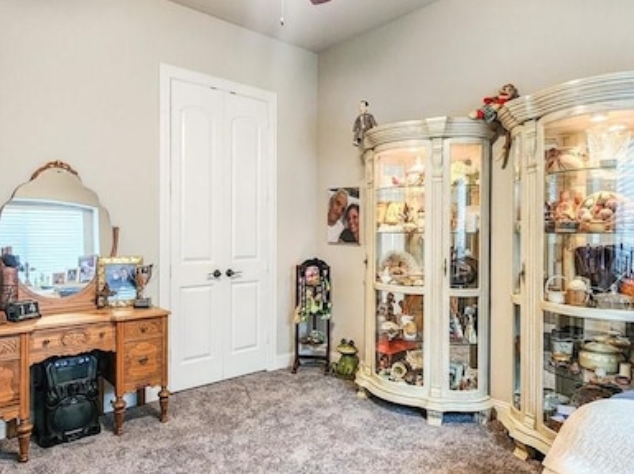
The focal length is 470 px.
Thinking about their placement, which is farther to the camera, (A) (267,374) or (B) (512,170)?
(A) (267,374)

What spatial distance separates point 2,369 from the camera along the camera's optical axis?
241cm

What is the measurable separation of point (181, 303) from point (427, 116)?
2367 mm

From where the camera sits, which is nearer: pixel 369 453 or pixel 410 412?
pixel 369 453

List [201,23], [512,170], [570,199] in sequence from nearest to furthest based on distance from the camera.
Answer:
[570,199], [512,170], [201,23]

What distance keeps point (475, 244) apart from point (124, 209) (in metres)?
2.46

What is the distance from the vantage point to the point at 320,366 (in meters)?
4.31

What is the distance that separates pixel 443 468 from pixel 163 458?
1508 millimetres

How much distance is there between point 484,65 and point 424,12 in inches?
28.6

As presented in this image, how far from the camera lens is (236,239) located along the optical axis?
3.97 metres

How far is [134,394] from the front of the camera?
3.37 m

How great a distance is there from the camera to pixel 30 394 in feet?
8.86

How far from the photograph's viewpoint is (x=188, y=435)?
281 centimetres

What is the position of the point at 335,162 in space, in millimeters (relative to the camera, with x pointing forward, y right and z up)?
(4409, 164, 676)

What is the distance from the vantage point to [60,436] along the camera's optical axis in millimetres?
2655

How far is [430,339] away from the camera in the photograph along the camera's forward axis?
3.15m

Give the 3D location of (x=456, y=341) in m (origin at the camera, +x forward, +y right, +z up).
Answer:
(3.16, 0.94, -0.71)

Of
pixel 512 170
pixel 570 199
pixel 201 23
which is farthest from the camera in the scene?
pixel 201 23

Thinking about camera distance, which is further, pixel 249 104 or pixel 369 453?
pixel 249 104

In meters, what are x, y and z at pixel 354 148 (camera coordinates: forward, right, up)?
(4.24, 0.33, 0.76)

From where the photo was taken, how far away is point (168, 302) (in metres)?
3.54

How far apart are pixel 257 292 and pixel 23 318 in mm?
1879

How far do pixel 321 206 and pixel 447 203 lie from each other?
5.21ft
